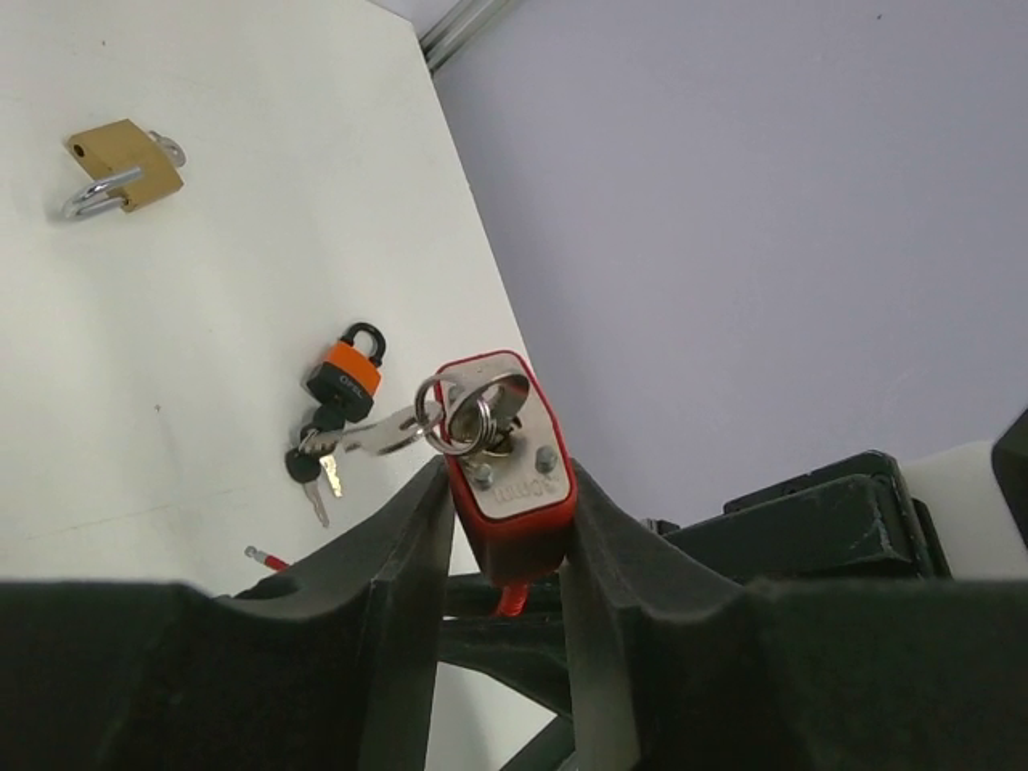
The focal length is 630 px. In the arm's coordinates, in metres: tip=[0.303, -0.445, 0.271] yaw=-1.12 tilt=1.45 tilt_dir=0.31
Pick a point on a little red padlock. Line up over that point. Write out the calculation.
Little red padlock: pixel (347, 378)
Going straight down, the gripper lands at: (102, 606)
Error right in the picture: about 0.099 m
Error up in the picture: about 0.160 m
Picture right, in the arm's axes = (cos(yaw), sin(yaw)) = (cos(-1.12), sin(-1.12)) = (0.436, -0.900)
Picture up, in the arm's axes = (-sin(yaw), cos(yaw)) = (0.900, 0.436)
Move = error right * picture right + error up * picture up = 0.099 * (0.436, -0.900) + 0.160 * (0.900, 0.436) = (0.187, -0.019) m
Target = tip + move = (0.303, -0.445) + (0.187, -0.019) = (0.490, -0.464) m
Length of the move = sqrt(0.187^2 + (-0.019)^2) = 0.188 m
Lined up to begin with (within 0.02 m)? 0.188 >= 0.02, so no
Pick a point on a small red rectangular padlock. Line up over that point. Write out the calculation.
Small red rectangular padlock: pixel (516, 489)
Going straight down, the gripper lands at: (102, 606)
Error right in the picture: about -0.022 m, ignoring height (the point only appears right of the landing spot because of the viewpoint)
Error up in the picture: about -0.017 m, ignoring height (the point only appears above the landing spot because of the viewpoint)
Picture right, in the arm's axes = (cos(yaw), sin(yaw)) = (cos(-1.12), sin(-1.12)) = (0.436, -0.900)
Picture up, in the arm's axes = (-sin(yaw), cos(yaw)) = (0.900, 0.436)
Move = error right * picture right + error up * picture up = -0.022 * (0.436, -0.900) + (-0.017) * (0.900, 0.436) = (-0.025, 0.012) m
Target = tip + move = (0.303, -0.445) + (-0.025, 0.012) = (0.278, -0.433) m
Length of the move = sqrt((-0.025)^2 + 0.012^2) = 0.028 m
Lined up to begin with (within 0.02 m)? 0.028 >= 0.02, so no
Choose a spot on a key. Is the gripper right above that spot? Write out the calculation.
Key: pixel (305, 469)
Going straight down, the gripper lands at: (102, 606)
Error right in the picture: about 0.090 m
Error up in the picture: about 0.096 m
Picture right, in the arm's axes = (cos(yaw), sin(yaw)) = (cos(-1.12), sin(-1.12)) = (0.436, -0.900)
Picture up, in the arm's axes = (-sin(yaw), cos(yaw)) = (0.900, 0.436)
Move = error right * picture right + error up * picture up = 0.090 * (0.436, -0.900) + 0.096 * (0.900, 0.436) = (0.126, -0.039) m
Target = tip + move = (0.303, -0.445) + (0.126, -0.039) = (0.429, -0.484) m
Length of the move = sqrt(0.126^2 + (-0.039)^2) = 0.132 m
Lined up (within 0.02 m)? 0.132 >= 0.02, so no
